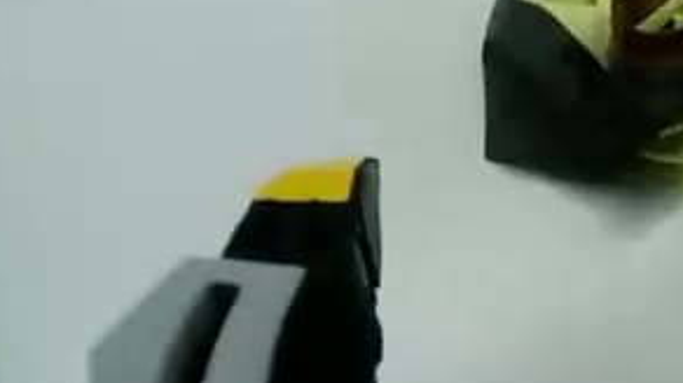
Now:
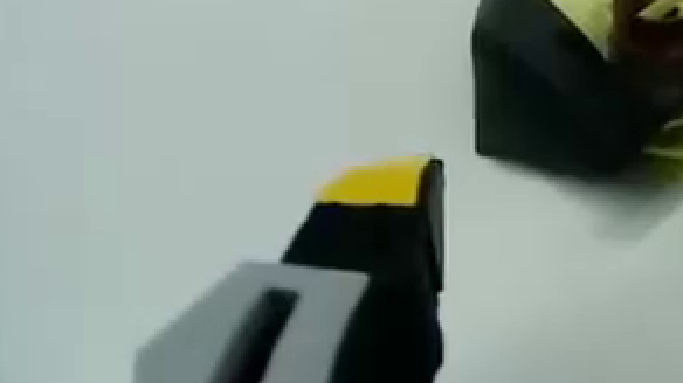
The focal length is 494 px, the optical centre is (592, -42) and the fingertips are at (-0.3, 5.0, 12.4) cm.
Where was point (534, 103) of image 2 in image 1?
[538, 113]
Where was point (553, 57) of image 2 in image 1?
[556, 69]
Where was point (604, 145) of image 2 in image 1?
[603, 151]
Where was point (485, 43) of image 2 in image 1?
[494, 55]
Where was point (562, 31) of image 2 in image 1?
[565, 44]
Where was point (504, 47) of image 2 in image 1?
[511, 60]
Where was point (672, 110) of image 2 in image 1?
[668, 118]
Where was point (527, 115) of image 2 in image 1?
[532, 124]
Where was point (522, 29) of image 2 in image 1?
[528, 42]
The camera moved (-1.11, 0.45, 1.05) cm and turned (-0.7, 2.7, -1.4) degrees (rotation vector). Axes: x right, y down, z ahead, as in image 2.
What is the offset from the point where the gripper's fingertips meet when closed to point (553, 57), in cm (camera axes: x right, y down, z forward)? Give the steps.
Same point in image 1: (556, 69)
Lens distortion: small
With the camera's turn undone = (556, 69) rotated by (0.7, -2.7, 1.4) degrees = (530, 62)
Shift in x = 530 - 553 = -23 px
Pixels from centre = 530 - 592 = -62 px
Depth = (focal length * move right - pixels from centre * move ahead) / shift = (494 * (-1.11) - (-62) * 1.05) / (-23) = (-548.34 - (-65.1)) / (-23) = -483.24 / (-23) = 21.0 cm
Right of the camera = (x - centre x) * depth / focal length = (553 - 592) * 21.0 / 494 = -1.7 cm
Down from the camera = (y - centre y) * depth / focal length = (57 - (-42)) * 21.0 / 494 = 4.2 cm
From the fingertips = (right, down, depth) - fingertips = (-1.7, 4.2, 21.0) - (-0.3, 5.0, 12.4) = (-1.4, -0.8, 8.6) cm
Would the fingertips close on that exact spot? no
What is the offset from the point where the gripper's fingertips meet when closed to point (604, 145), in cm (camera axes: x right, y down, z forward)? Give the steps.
Same point in image 1: (603, 151)
Lens distortion: small
With the camera's turn undone = (603, 151) rotated by (0.7, -2.7, 1.4) degrees = (575, 144)
Shift in x = 575 - 604 = -29 px
Pixels from centre = 575 - 592 = -17 px
Depth = (focal length * move right - pixels from centre * move ahead) / shift = (494 * (-1.11) - (-17) * 1.05) / (-29) = (-548.34 - (-17.85)) / (-29) = -530.49 / (-29) = 18.3 cm
Right of the camera ~ 0.5 cm
Down from the camera ~ 7.3 cm
From the fingertips = (right, down, depth) - fingertips = (0.5, 7.3, 18.3) - (-0.3, 5.0, 12.4) = (0.8, 2.3, 5.9) cm
Would the fingertips close on that exact spot? no
